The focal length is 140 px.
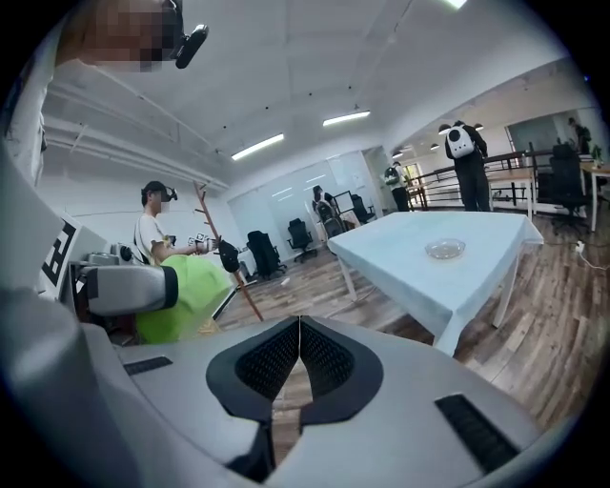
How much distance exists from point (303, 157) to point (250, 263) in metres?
3.359

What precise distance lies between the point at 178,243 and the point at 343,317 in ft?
9.417

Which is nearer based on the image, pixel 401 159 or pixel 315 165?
pixel 315 165

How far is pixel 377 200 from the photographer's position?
4175mm

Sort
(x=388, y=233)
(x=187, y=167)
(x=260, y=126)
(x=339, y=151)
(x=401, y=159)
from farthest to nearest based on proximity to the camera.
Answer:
1. (x=401, y=159)
2. (x=339, y=151)
3. (x=260, y=126)
4. (x=187, y=167)
5. (x=388, y=233)

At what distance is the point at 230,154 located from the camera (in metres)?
3.573

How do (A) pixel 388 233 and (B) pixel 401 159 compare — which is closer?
(A) pixel 388 233

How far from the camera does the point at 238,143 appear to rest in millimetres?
3280

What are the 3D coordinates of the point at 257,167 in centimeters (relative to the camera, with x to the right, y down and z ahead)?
(-135.4, -234.5, 393.8)

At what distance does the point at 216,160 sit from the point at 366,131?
470.0cm

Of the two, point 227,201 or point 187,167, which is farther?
point 227,201

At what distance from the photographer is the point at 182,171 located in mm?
2005

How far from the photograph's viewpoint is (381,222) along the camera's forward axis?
1245 mm

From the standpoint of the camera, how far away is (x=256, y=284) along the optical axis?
130.97 inches

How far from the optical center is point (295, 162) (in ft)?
12.946

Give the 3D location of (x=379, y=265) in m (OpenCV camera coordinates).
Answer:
(0.343, 0.091, 0.595)

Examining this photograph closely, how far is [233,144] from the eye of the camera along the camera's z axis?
10.643 ft

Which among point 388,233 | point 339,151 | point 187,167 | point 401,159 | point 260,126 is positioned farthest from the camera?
point 401,159

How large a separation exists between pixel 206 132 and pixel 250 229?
2.851 m

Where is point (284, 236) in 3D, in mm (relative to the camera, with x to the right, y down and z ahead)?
(-552, -248, 4306)

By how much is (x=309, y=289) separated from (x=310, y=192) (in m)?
2.958

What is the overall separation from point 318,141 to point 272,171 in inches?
66.47

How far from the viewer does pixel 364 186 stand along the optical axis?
4100 millimetres
